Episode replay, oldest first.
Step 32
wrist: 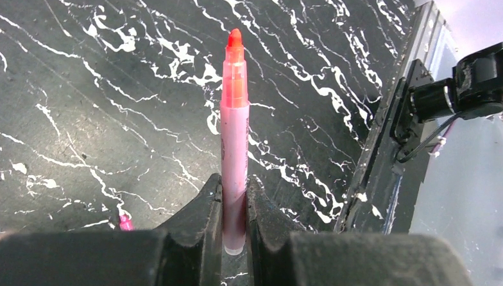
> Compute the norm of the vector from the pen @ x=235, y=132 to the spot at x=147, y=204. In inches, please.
6.5 inches
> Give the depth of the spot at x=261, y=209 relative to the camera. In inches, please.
3.7 inches
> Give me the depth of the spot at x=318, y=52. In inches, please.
15.6 inches
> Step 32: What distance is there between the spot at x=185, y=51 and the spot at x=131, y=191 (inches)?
5.8 inches
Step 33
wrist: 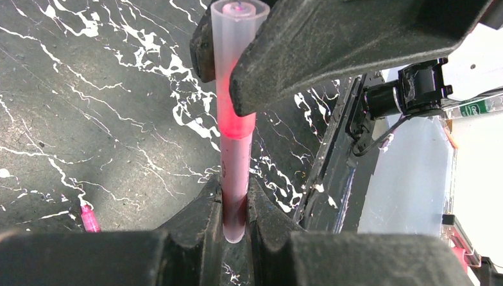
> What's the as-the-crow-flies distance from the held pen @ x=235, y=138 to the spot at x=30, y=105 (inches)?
7.5 inches
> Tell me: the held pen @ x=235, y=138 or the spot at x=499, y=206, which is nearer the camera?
the held pen @ x=235, y=138
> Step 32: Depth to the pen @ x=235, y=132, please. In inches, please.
4.0 inches
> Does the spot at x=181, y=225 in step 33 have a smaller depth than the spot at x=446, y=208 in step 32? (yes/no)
yes
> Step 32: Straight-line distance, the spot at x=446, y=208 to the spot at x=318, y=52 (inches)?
15.4 inches
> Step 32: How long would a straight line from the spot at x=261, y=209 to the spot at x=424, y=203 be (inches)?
19.6 inches
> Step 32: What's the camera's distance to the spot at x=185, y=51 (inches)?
11.0 inches
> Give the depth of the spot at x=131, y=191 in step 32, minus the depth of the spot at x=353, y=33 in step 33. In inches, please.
5.9 inches
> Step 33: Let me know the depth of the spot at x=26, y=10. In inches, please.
8.1 inches
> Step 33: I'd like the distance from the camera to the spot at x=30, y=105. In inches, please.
7.8 inches
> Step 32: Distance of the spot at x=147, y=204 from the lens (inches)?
9.2 inches
